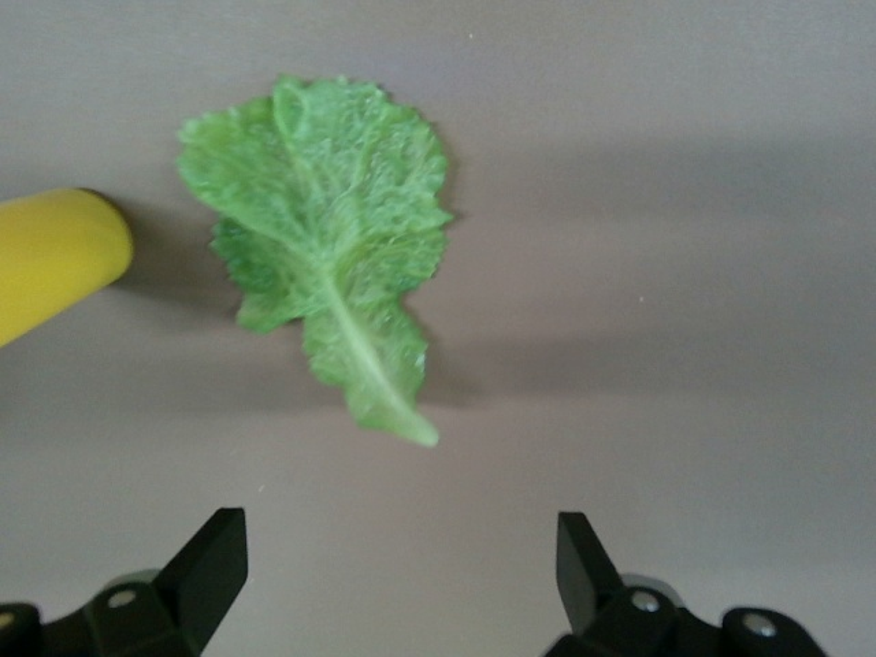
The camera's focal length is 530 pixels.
Swinging the camera right or left: which one points it more at the yellow bottle at [65, 238]? Answer: left
If the aim is to nudge the yellow bottle at [65, 238] so it ends up nearer the lettuce, should the gripper contact the yellow bottle at [65, 238] on its right or left side from the camera's perspective? Answer: left
